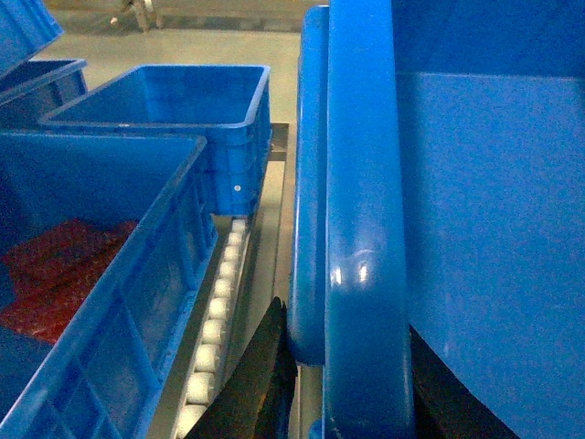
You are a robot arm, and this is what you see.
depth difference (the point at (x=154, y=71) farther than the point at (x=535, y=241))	62.1 cm
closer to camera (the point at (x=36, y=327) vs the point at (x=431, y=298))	the point at (x=431, y=298)
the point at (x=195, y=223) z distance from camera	47.6 cm
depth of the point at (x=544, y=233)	24.1 cm
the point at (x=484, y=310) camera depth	22.3 cm
